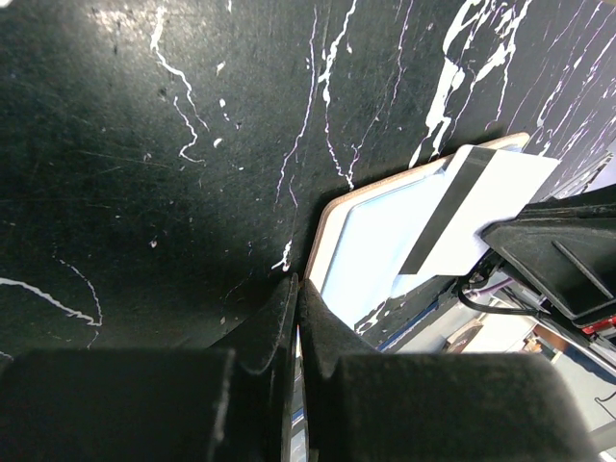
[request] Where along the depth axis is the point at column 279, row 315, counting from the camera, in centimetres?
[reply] 10.0 centimetres
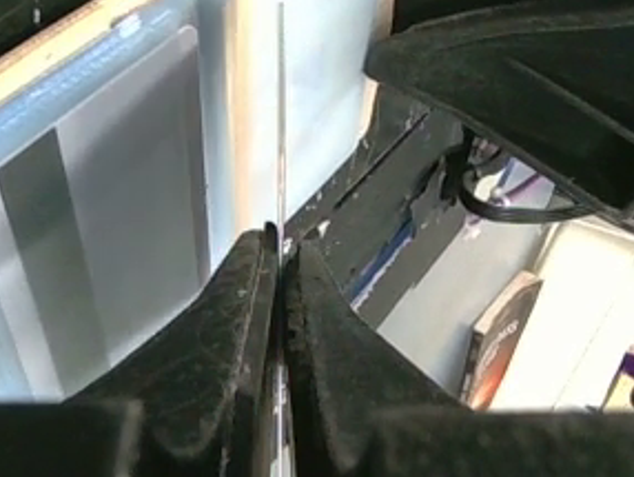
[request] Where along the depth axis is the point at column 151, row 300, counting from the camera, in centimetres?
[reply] 19.9 centimetres
